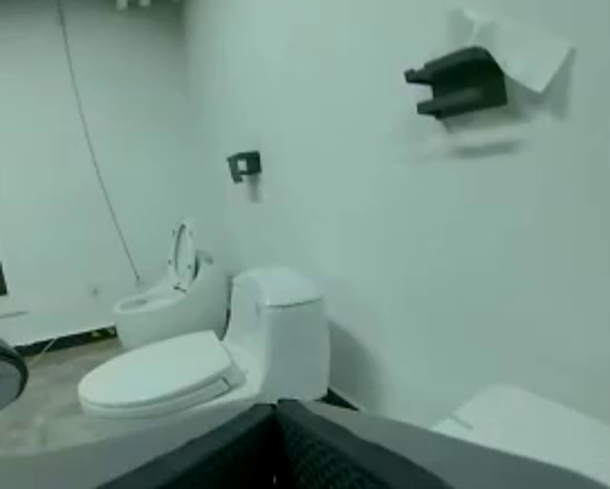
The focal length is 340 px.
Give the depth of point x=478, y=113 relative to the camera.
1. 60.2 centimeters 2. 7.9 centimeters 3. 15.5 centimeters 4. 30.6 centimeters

1.

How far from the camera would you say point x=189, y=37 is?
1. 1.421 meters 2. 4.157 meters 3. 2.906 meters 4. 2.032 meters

4.

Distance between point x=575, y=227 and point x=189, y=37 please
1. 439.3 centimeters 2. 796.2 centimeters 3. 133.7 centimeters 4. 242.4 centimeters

4.

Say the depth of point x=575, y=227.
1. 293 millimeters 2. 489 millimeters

2.

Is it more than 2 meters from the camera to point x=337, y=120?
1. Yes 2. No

2.

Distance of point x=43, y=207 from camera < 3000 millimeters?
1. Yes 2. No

1.

